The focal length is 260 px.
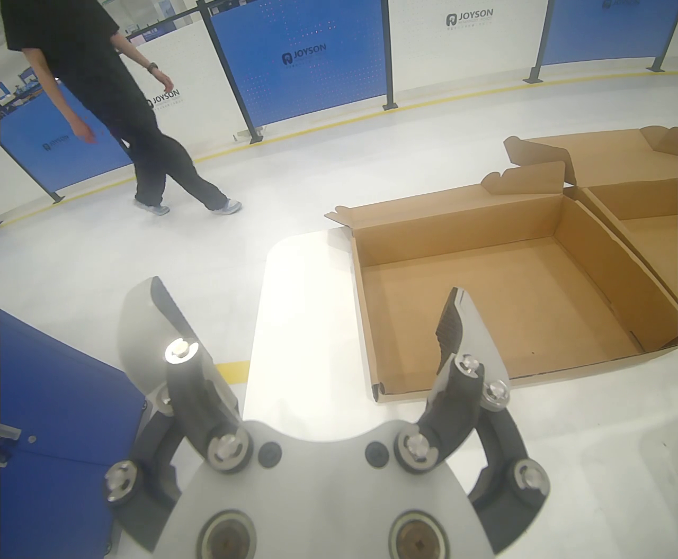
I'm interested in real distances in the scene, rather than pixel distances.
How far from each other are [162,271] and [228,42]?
2275 millimetres

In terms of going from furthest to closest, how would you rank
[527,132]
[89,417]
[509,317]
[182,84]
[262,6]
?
[182,84] → [262,6] → [527,132] → [89,417] → [509,317]

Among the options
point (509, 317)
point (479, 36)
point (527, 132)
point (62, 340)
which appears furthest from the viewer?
point (479, 36)

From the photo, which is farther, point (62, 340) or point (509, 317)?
point (62, 340)

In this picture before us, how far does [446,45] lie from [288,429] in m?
3.359

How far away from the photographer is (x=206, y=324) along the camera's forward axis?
138.5 centimetres

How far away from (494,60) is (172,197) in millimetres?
3542

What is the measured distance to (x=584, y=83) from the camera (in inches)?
91.80

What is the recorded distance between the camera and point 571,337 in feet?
0.927

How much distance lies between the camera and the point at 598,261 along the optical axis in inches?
11.96

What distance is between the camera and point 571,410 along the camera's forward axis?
0.795 ft

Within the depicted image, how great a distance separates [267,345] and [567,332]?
38.2 cm

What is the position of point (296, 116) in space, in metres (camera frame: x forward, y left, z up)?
(2.903, 0.377, 1.893)

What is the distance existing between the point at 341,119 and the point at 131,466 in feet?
10.828

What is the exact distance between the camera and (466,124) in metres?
2.148

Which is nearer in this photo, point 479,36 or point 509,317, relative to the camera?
point 509,317

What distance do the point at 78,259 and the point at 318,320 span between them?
2.835 metres

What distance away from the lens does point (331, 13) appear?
210.0 cm

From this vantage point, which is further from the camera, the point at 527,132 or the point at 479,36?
the point at 479,36

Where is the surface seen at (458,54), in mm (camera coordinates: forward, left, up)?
(2346, -1280, 2220)

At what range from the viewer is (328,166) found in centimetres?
219.6

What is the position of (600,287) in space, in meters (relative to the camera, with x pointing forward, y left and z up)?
(0.305, -0.352, -0.011)

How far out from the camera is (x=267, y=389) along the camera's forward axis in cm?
32.6
